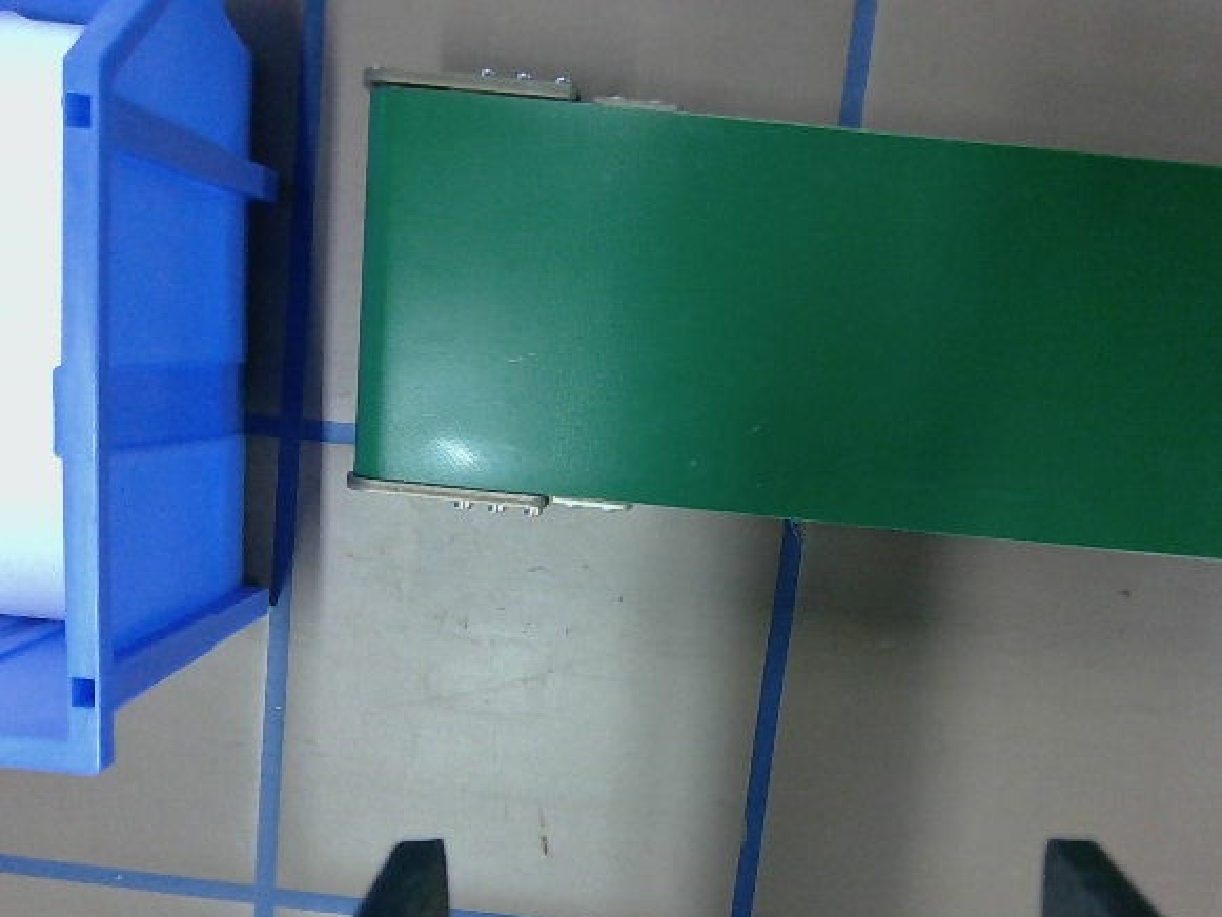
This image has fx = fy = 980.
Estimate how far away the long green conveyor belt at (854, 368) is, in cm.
37.4
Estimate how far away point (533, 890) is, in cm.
48.9
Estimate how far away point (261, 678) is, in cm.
47.4
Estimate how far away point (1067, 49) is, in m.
0.427
